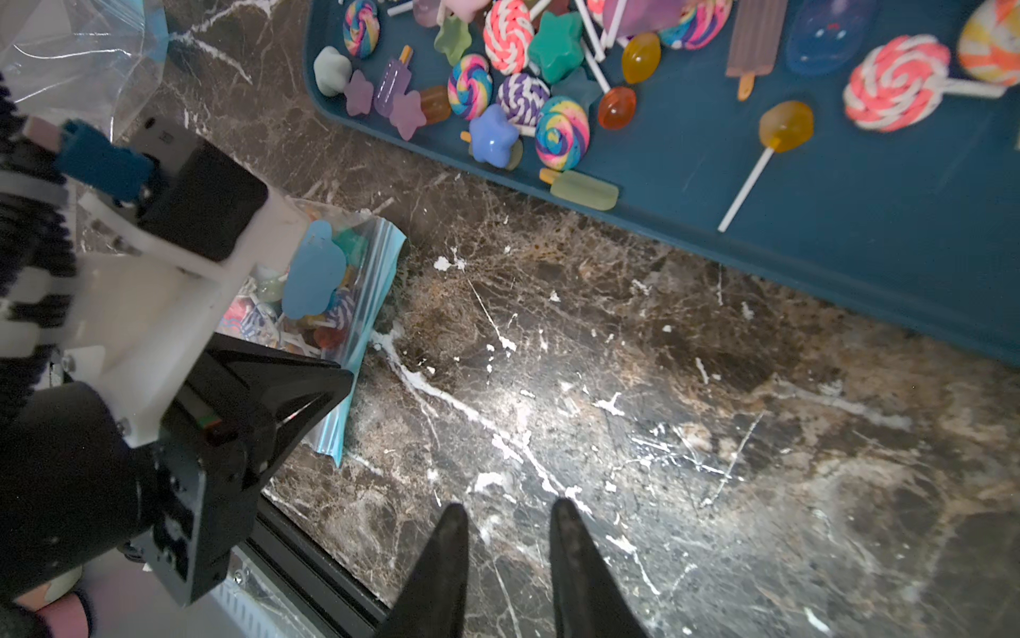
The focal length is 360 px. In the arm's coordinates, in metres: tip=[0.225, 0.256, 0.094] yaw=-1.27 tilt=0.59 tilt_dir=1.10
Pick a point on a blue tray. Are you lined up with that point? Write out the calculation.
Blue tray: pixel (876, 220)
Where the gripper would land: (585, 419)
Error right in the image ~ 0.097 m
Error up in the image ~ 0.079 m
Image right, in the arm's axes = (cos(yaw), sin(yaw)) = (cos(-1.27), sin(-1.27)) = (0.296, -0.955)
Image up, in the arm's axes = (-sin(yaw), cos(yaw)) = (0.955, 0.296)
Move = error right * image right + error up * image up = 0.097 * (0.296, -0.955) + 0.079 * (0.955, 0.296) = (0.104, -0.069) m
Goal = tip + move = (0.225, 0.256) + (0.104, -0.069) = (0.329, 0.187) m
Distance to move = sqrt(0.104**2 + (-0.069)**2) = 0.125 m
Lined up (within 0.02 m)? 0.125 >= 0.02, so no
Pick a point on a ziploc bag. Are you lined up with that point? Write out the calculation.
Ziploc bag: pixel (331, 335)
Where the gripper would land: (585, 419)
Error right in the image ~ -0.159 m
Error up in the image ~ 0.030 m
Image right, in the arm's axes = (cos(yaw), sin(yaw)) = (cos(-1.27), sin(-1.27)) = (0.296, -0.955)
Image up, in the arm's axes = (-sin(yaw), cos(yaw)) = (0.955, 0.296)
Move = error right * image right + error up * image up = -0.159 * (0.296, -0.955) + 0.030 * (0.955, 0.296) = (-0.018, 0.161) m
Goal = tip + move = (0.225, 0.256) + (-0.018, 0.161) = (0.207, 0.417) m
Distance to move = sqrt((-0.018)**2 + 0.161**2) = 0.162 m
Lined up (within 0.02 m)? 0.162 >= 0.02, so no
